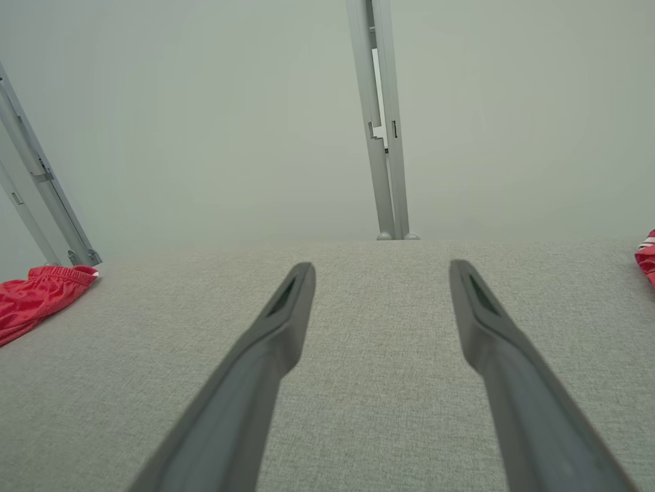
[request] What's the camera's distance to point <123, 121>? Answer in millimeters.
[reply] Its depth is about 944 mm.
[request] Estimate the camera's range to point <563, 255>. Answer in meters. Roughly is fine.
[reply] Maybe 0.36 m.
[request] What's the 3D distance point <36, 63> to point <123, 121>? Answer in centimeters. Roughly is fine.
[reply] Straight line: 29 cm.
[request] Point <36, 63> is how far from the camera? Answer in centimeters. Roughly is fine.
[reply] 95 cm, roughly.
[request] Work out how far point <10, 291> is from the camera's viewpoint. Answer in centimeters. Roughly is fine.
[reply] I'd say 49 cm.
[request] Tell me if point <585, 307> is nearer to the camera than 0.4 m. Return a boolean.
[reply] True
